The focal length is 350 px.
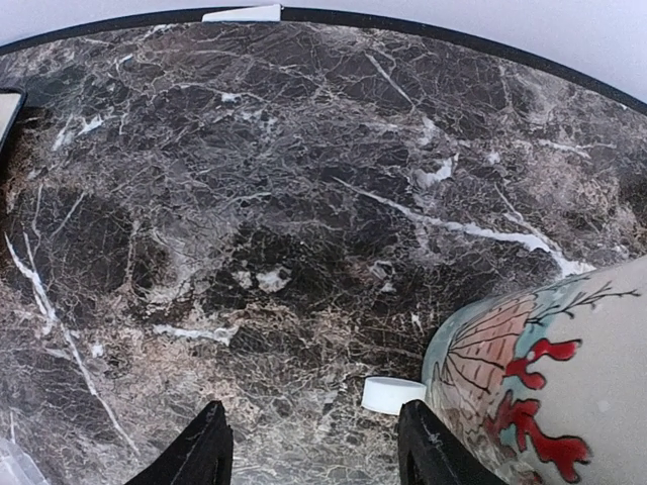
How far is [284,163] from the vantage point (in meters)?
0.180

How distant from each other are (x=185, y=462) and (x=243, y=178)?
14.3 cm

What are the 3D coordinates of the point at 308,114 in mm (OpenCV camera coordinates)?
(-3, -72, 185)

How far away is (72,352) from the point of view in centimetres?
16.1

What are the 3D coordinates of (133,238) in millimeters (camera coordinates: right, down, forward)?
(-99, -2, 173)

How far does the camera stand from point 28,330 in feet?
0.531

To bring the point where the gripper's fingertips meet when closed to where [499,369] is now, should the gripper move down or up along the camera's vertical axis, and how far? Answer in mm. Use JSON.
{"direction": "up", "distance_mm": 17}

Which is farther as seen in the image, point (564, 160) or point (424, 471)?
point (564, 160)

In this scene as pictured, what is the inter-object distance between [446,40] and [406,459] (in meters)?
0.240

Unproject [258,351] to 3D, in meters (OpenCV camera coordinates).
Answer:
(-0.027, 0.053, 0.163)

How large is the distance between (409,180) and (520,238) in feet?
0.239

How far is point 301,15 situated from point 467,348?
0.231m

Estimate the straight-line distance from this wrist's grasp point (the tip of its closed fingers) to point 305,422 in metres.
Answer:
0.073

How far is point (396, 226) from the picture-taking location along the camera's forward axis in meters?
0.174

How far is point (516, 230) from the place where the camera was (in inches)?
6.83

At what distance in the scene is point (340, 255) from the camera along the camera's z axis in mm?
171

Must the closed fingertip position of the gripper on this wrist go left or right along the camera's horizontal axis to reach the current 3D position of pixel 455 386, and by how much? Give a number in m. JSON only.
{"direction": "right", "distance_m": 0.049}

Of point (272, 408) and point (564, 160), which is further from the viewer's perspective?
point (564, 160)

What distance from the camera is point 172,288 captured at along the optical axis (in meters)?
0.168

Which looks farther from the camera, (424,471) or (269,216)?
(269,216)

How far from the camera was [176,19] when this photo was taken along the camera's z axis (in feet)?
0.675

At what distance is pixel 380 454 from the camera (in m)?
0.152

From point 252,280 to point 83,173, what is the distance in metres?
0.129

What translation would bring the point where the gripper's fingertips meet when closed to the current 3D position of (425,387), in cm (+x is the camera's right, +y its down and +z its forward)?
(5.0, 1.3, 4.8)

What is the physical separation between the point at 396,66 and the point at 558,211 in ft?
0.443

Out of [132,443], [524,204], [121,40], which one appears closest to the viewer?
[132,443]

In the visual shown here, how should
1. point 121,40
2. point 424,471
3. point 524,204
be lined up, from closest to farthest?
1. point 424,471
2. point 524,204
3. point 121,40
